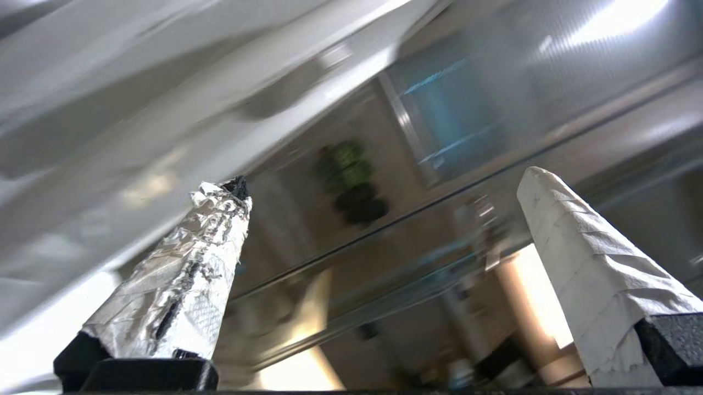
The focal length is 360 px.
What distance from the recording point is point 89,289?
465mm
